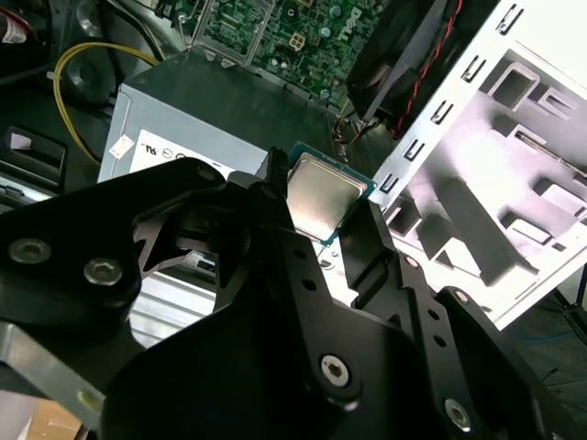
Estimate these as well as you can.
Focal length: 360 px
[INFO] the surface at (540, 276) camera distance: 0.453 m.
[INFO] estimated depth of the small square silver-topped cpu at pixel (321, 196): 0.155 m.
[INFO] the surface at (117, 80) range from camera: 0.331 m.
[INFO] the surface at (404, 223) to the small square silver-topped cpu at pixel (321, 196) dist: 0.240 m.
